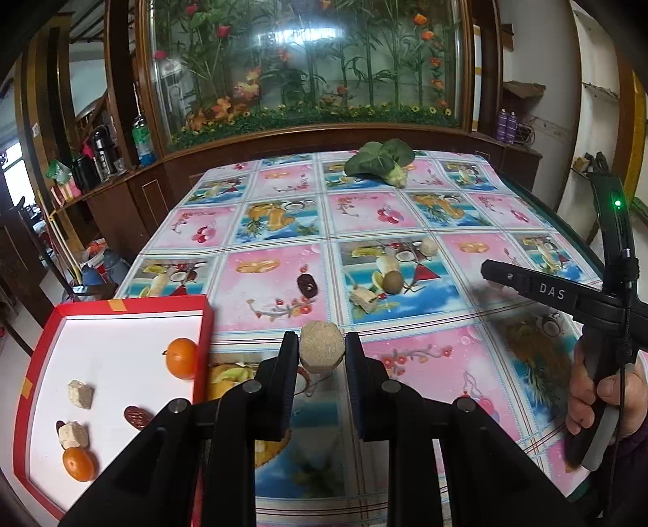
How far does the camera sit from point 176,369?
0.16m

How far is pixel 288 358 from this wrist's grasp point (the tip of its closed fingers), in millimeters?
35

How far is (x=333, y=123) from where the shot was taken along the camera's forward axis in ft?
3.62

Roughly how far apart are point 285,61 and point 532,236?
4.103ft

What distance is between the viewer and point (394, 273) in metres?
0.24

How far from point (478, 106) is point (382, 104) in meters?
0.68

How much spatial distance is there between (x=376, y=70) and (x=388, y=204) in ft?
3.69

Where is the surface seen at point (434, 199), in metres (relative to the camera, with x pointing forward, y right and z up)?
(0.397, 0.200, 0.133)

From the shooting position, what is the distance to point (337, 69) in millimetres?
948

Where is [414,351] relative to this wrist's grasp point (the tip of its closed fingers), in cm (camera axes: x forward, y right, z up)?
(6.2, 7.8, -3.0)

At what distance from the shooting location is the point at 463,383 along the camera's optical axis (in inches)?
6.43

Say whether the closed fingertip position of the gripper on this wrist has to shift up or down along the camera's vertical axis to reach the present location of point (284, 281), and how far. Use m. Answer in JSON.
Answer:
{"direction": "up", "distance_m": 0.027}

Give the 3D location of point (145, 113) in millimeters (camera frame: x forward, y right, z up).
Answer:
(858, -921, 840)

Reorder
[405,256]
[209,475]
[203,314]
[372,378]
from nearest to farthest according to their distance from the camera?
[209,475], [372,378], [203,314], [405,256]

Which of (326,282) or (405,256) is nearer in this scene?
(326,282)

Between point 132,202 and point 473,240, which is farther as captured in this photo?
point 132,202

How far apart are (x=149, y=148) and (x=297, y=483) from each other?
1500 millimetres

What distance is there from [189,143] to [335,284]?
1303 millimetres

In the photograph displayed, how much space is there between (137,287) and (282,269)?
0.645 ft

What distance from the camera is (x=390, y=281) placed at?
235mm

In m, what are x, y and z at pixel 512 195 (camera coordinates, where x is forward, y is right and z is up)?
(0.427, 0.437, 0.180)

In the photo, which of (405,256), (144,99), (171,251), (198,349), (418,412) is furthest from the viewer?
(144,99)

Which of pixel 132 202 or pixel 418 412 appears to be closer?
pixel 418 412

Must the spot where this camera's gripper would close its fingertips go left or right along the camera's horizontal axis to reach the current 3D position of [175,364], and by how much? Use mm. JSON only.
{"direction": "left", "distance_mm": 112}

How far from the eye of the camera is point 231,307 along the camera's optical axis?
243 millimetres

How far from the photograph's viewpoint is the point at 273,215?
375 mm

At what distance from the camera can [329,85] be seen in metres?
1.01
